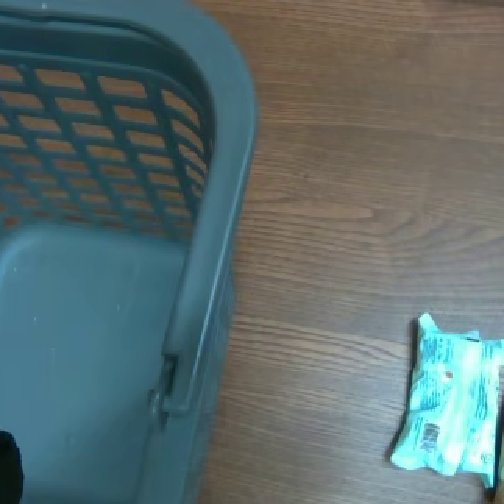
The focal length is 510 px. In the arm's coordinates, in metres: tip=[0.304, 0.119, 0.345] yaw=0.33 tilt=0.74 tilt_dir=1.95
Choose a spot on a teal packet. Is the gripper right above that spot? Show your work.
Teal packet: pixel (447, 437)
Going straight down, the gripper lands at: (297, 437)
Offset right in the picture: about 0.118 m
Offset up in the picture: about 0.001 m
Picture right, in the arm's axes = (cos(yaw), sin(yaw)) = (cos(0.33), sin(0.33)) = (0.946, 0.324)
Picture up, in the arm's axes = (-sin(yaw), cos(yaw)) = (-0.324, 0.946)
Move = offset right * picture right + offset up * picture up = 0.118 * (0.946, 0.324) + 0.001 * (-0.324, 0.946) = (0.111, 0.039) m
New position = tip + move = (0.304, 0.119) + (0.111, 0.039) = (0.415, 0.158) m
Length of the move = sqrt(0.111^2 + 0.039^2) = 0.118 m
Lined up (within 0.02 m)? 0.118 >= 0.02, so no
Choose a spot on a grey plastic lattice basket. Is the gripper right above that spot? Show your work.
Grey plastic lattice basket: pixel (17, 138)
Going straight down, the gripper lands at: (297, 437)
Offset right in the picture: about -0.179 m
Offset up in the picture: about 0.187 m
Picture right, in the arm's axes = (cos(yaw), sin(yaw)) = (cos(0.33), sin(0.33)) = (0.946, 0.324)
Picture up, in the arm's axes = (-sin(yaw), cos(yaw)) = (-0.324, 0.946)
Move = offset right * picture right + offset up * picture up = -0.179 * (0.946, 0.324) + 0.187 * (-0.324, 0.946) = (-0.230, 0.119) m
New position = tip + move = (0.304, 0.119) + (-0.230, 0.119) = (0.074, 0.238) m
Length of the move = sqrt((-0.230)^2 + 0.119^2) = 0.259 m
Lined up (within 0.02 m)? 0.259 >= 0.02, so no
